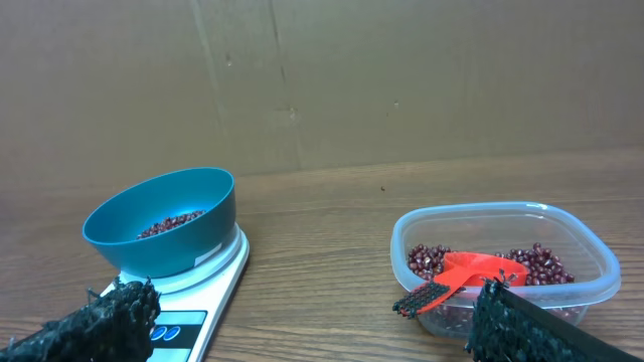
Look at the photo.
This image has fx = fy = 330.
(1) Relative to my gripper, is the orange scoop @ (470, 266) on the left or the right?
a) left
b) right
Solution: b
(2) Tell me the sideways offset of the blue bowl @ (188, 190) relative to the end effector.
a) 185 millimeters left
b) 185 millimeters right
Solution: a
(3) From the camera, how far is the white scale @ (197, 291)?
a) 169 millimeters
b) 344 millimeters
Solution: b
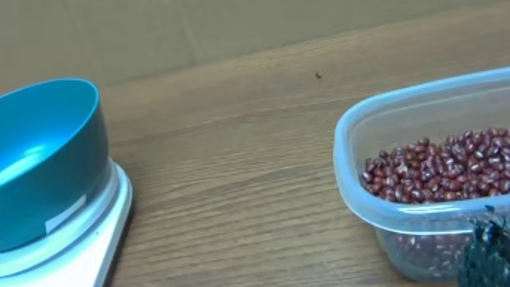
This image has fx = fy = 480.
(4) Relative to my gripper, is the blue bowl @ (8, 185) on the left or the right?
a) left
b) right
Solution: a
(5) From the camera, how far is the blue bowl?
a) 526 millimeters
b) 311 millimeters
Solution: b
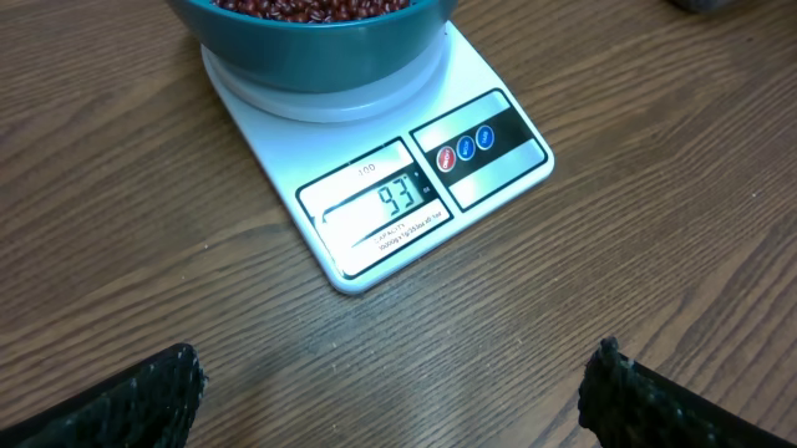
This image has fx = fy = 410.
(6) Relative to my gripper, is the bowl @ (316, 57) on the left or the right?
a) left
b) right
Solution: a
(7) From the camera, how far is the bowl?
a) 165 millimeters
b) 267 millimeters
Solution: a
